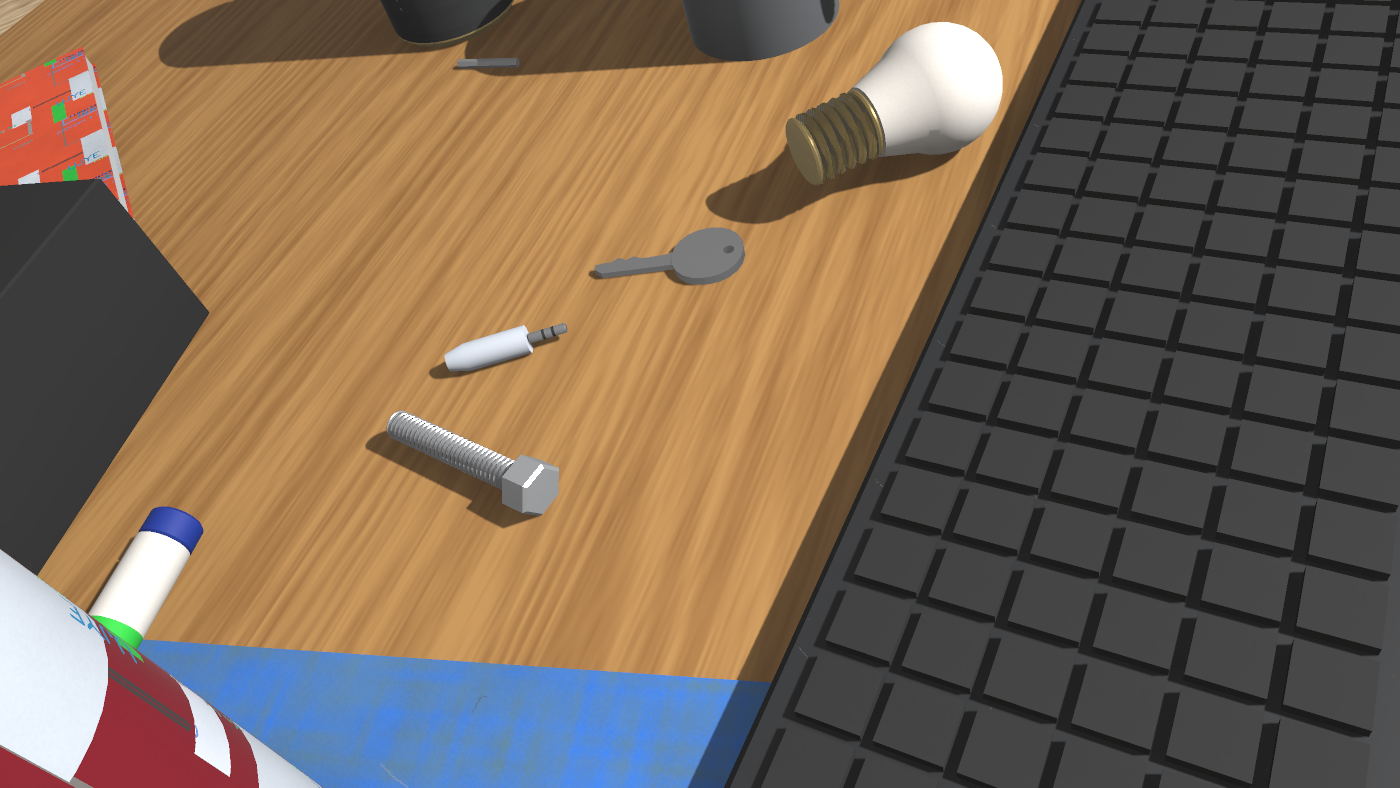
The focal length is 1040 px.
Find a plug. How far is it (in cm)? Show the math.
Location: (498, 347)
Edge pixels: (446, 363), (566, 327)
Apparent size = √((566 - 446)² + (363 - 327)²) = 125 px
Physical size ≈ 4.3 cm
Distance = focal length · physical size / apparent size = 1040 · 4.3 / 125 = 35.8 cm
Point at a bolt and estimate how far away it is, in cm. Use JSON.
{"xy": [469, 457], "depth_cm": 32.1}
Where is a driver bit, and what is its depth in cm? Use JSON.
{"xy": [488, 63], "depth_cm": 49.5}
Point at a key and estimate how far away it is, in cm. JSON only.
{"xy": [688, 258], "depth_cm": 37.1}
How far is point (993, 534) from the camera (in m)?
0.26
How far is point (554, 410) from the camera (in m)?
0.34
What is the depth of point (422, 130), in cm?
47.5
